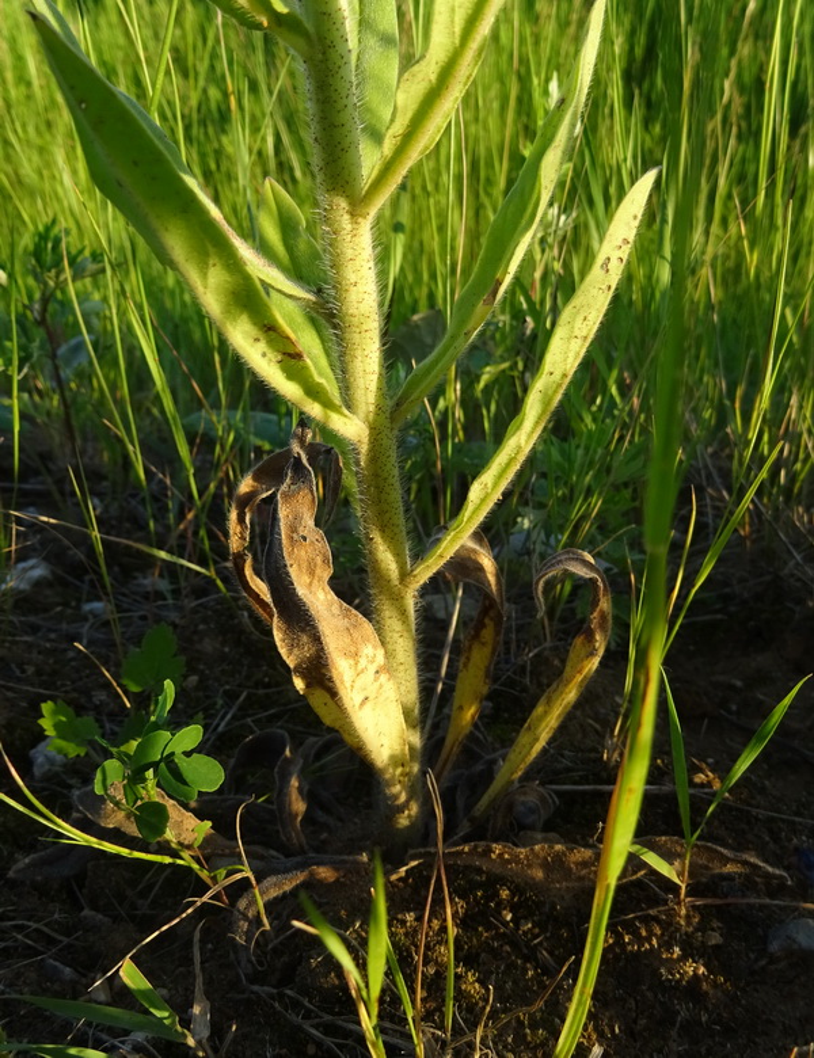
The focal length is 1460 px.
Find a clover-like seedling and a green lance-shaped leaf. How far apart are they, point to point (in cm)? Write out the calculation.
Clover-like seedling: pixel (156, 769), depth ≈ 34.2 cm
Green lance-shaped leaf: pixel (547, 377), depth ≈ 32.3 cm
Offset across the image ≈ 12.7 cm
Depth offset = 34.2 - 32.3 = 1.9 cm
Distance = sqrt(offset across the image^2 + depth offset^2) = sqrt(12.7^2 + 1.9^2) = 12.8 cm
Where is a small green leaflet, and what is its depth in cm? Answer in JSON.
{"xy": [153, 661], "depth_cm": 39.0}
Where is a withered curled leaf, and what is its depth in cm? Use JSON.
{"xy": [319, 615], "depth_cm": 32.6}
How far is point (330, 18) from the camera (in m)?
0.30
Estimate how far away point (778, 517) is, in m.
0.49
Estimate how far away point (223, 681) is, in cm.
44.5
